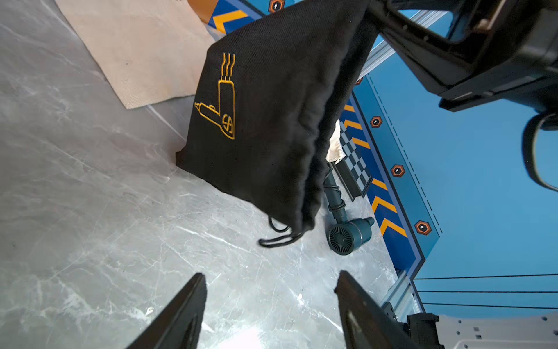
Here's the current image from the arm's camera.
Robot, how far are your fingertips from the cloth at (x=282, y=69) (centimetres)? Roughly is fine. Digits only.
=> 14
